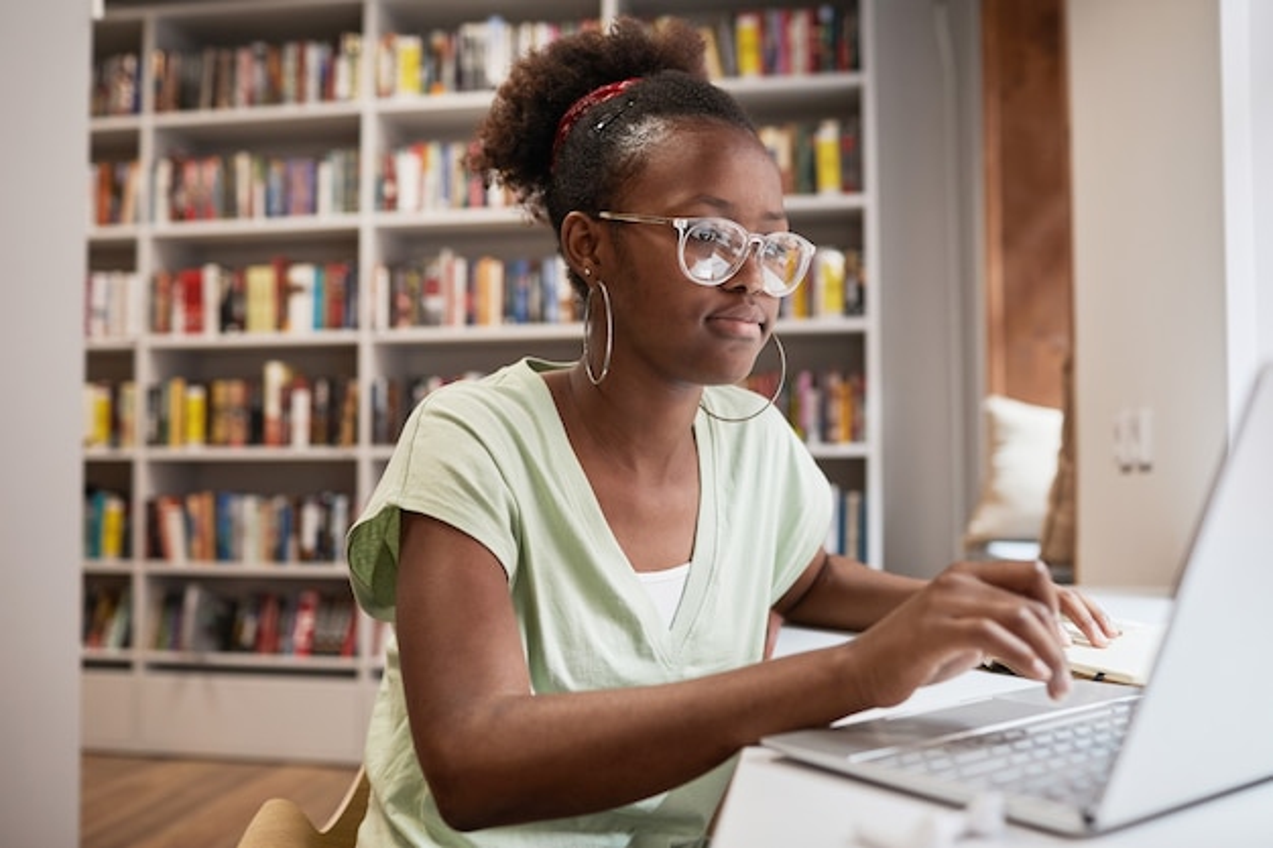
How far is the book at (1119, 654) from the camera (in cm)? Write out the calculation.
Opposite edges: (1062, 626), (1161, 638)
Physical size ~ 8.9 cm
Size in pixels = sqrt((1161 - 1062)**2 + (638 - 626)**2) = 100 px
Focal length ~ 1180 px
Distance = focal length * physical size / size in pixels = 1180 * 8.9 / 100 = 105.0 cm
